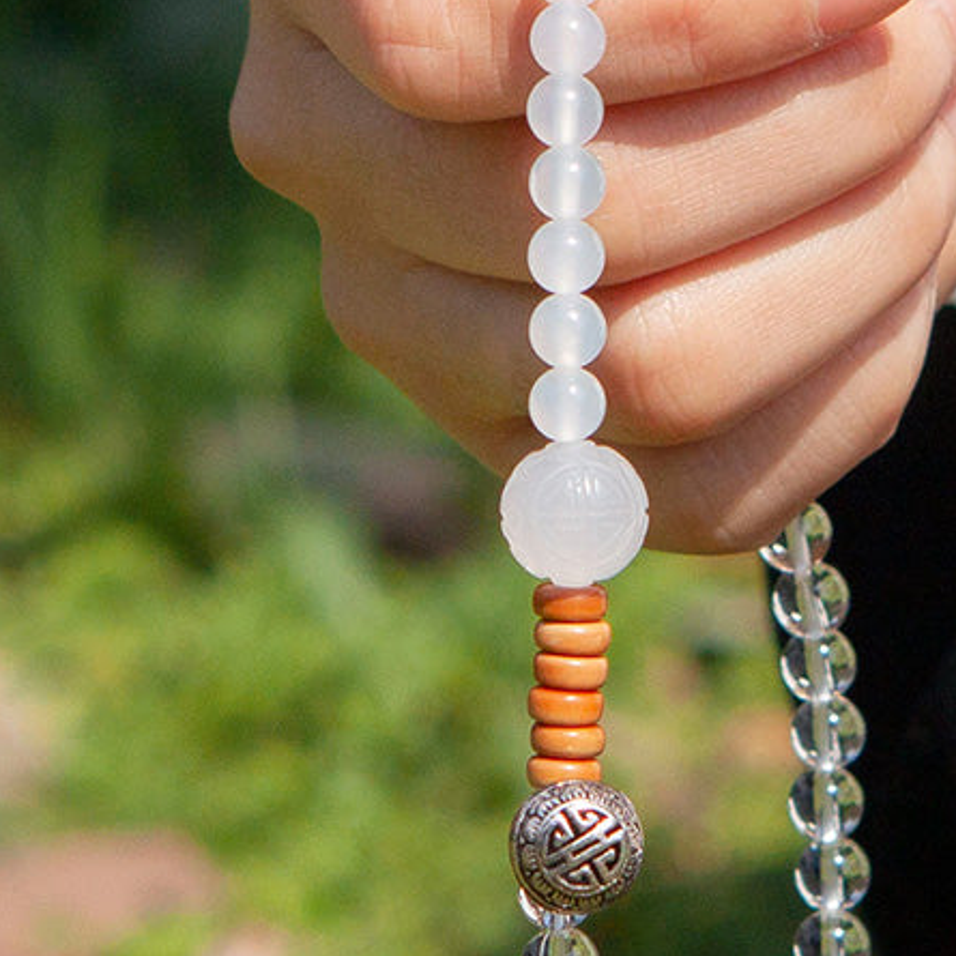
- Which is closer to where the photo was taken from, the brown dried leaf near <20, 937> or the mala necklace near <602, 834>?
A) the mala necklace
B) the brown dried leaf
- A
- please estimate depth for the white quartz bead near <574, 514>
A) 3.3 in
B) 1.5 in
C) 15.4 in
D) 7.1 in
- C
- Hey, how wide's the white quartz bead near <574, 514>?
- 0.6 in.
